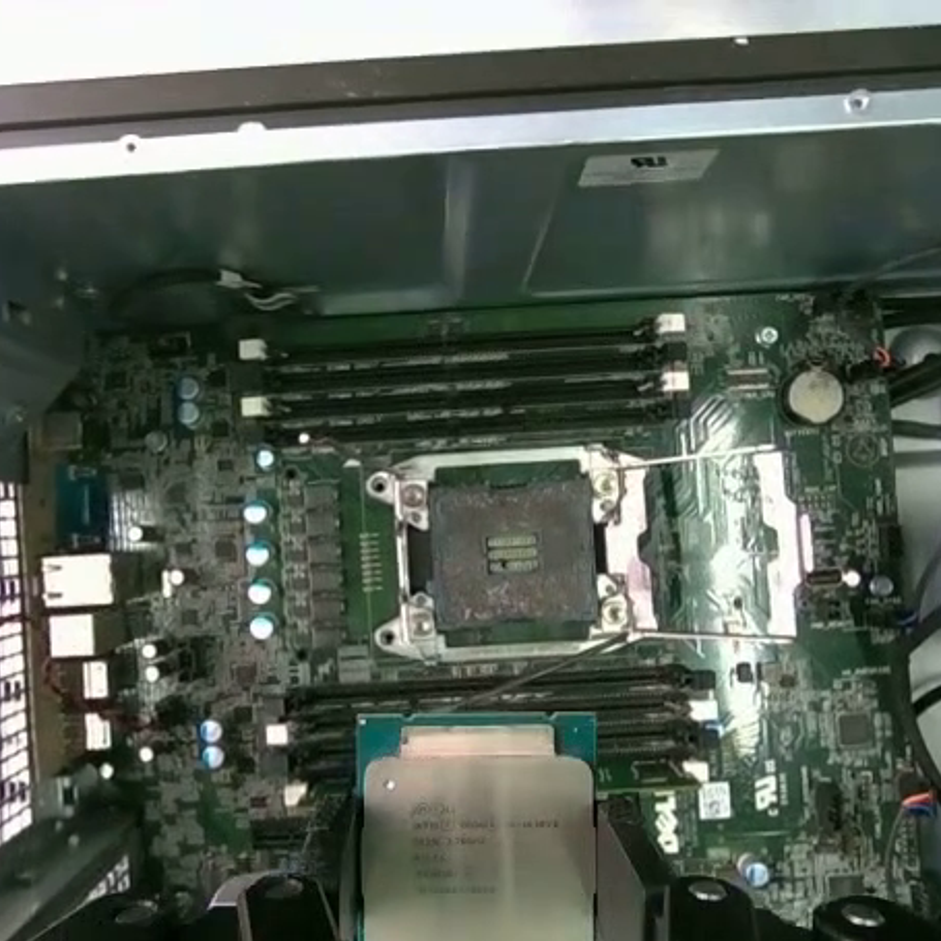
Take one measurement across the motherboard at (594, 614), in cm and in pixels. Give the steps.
Actual size ~ 28.1 cm
Opposite edges: (133, 630), (900, 605)
Size in the image = sqrt((900 - 133)**2 + (630 - 605)**2) = 767 px
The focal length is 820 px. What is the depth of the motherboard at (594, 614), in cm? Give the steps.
Distance = focal length * actual size / size in the image = 820 * 28.1 / 767 = 30.0 cm
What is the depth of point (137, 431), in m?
0.303
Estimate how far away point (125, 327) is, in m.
0.298
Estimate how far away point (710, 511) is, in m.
0.301
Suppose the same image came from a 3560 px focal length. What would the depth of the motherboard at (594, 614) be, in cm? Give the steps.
Distance = focal length * actual size / size in the image = 3560 * 28.1 / 767 = 130.4 cm
